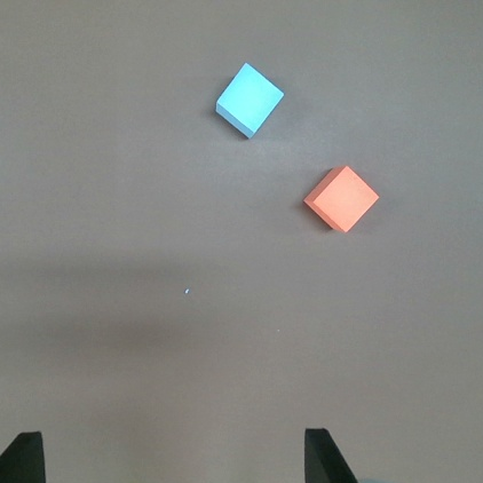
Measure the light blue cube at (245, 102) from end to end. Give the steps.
Actual size ≈ 6.7 cm
Edges: (230, 123), (265, 77)
Size in pixels = √((265 − 230)² + (123 − 77)²) = 58 px
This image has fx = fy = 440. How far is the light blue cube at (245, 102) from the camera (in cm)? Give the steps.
Distance from the camera = focal length × actual size ÷ size in pixels = 440 × 6.7 ÷ 58 = 50.8 cm
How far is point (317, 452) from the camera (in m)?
0.133
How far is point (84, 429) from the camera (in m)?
0.687
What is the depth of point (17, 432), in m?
0.690
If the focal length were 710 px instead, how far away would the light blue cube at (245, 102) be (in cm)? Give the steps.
Distance from the camera = focal length × actual size ÷ size in pixels = 710 × 6.7 ÷ 58 = 82.0 cm
